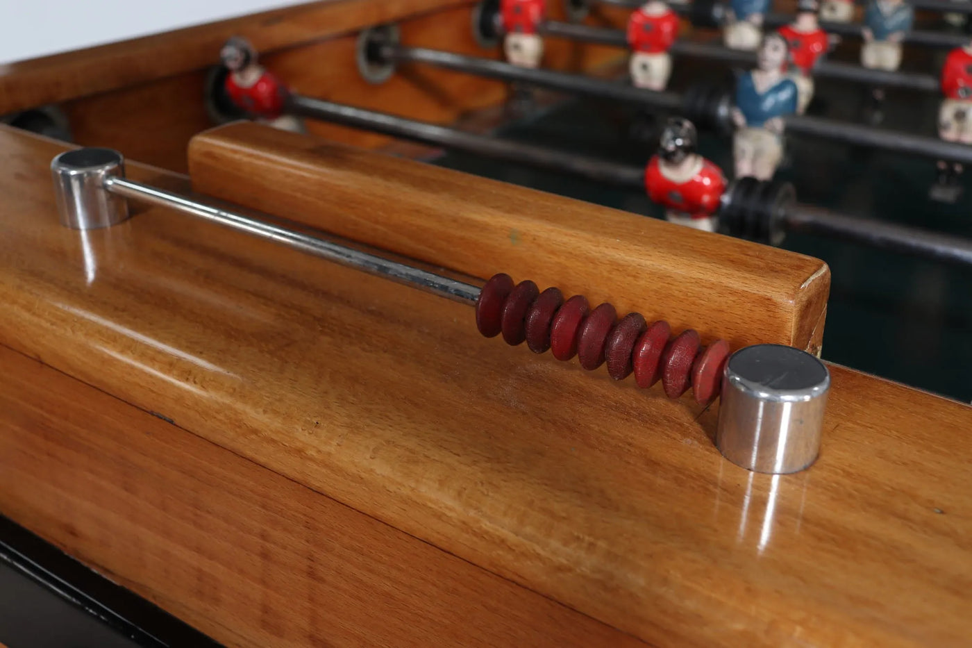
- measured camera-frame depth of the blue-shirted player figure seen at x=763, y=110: 837mm
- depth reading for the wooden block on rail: 595mm
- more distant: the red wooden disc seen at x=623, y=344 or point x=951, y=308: point x=951, y=308
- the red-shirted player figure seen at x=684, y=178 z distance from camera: 729mm
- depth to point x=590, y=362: 546mm
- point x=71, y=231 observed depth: 659mm
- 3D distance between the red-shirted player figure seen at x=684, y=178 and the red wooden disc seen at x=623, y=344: 210mm
